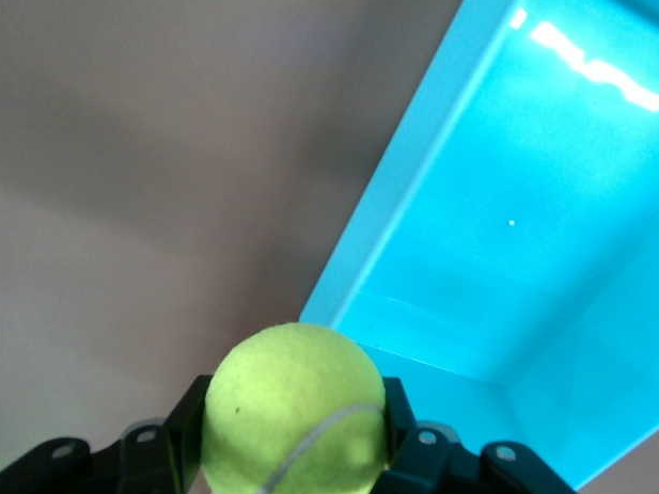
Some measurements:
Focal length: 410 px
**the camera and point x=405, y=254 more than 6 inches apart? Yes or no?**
Yes.

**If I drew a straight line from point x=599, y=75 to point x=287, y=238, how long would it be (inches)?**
9.0 inches.

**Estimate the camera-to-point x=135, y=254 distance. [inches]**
12.2 inches.

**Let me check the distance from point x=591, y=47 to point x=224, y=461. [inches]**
11.5 inches.

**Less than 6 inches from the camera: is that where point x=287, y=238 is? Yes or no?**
No.

